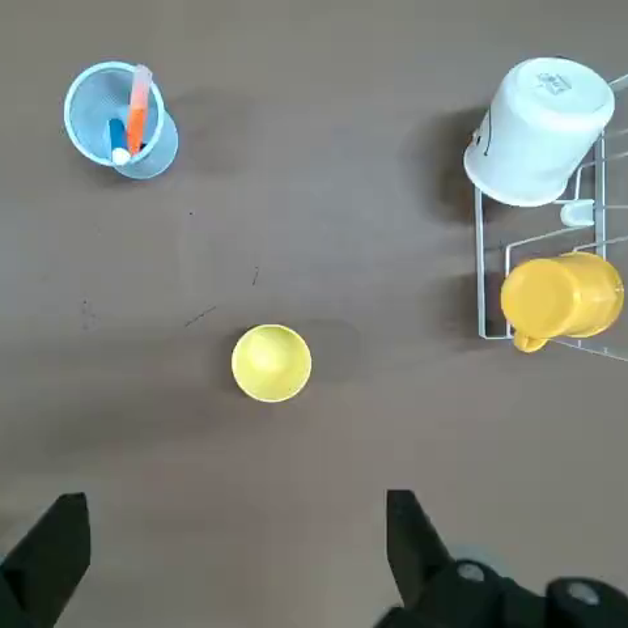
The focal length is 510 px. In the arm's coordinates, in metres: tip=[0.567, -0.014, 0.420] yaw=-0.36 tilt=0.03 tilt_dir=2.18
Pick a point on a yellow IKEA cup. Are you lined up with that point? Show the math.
Yellow IKEA cup: pixel (565, 295)
Spot straight below the gripper: (272, 333)
Gap right in the picture ≈ 0.236 m
Gap up in the picture ≈ 0.047 m
Picture right, in the arm's axes = (cos(yaw), sin(yaw)) = (cos(-0.36), sin(-0.36)) = (0.936, -0.352)
Picture up, in the arm's axes = (-sin(yaw), cos(yaw)) = (0.352, 0.936)
Move = gap right × picture right + gap up × picture up = 0.236 × (0.936, -0.352) + 0.047 × (0.352, 0.936) = (0.237, -0.039) m
New position = tip + move = (0.567, -0.014) + (0.237, -0.039) = (0.804, -0.053) m
Length of the move = √(0.237² + (-0.039)²) = 0.240 m
Lined up (within 0.02 m)? 0.240 ≥ 0.02, so no
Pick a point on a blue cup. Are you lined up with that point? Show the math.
Blue cup: pixel (98, 94)
Spot straight below the gripper: (272, 333)
Gap right in the picture ≈ -0.161 m
Gap up in the picture ≈ 0.232 m
Picture right, in the arm's axes = (cos(yaw), sin(yaw)) = (cos(-0.36), sin(-0.36)) = (0.936, -0.352)
Picture up, in the arm's axes = (-sin(yaw), cos(yaw)) = (0.352, 0.936)
Move = gap right × picture right + gap up × picture up = -0.161 × (0.936, -0.352) + 0.232 × (0.352, 0.936) = (-0.069, 0.274) m
New position = tip + move = (0.567, -0.014) + (-0.069, 0.274) = (0.498, 0.260) m
Length of the move = √((-0.069)² + 0.274²) = 0.283 m
Lined up (within 0.02 m)? 0.283 ≥ 0.02, so no
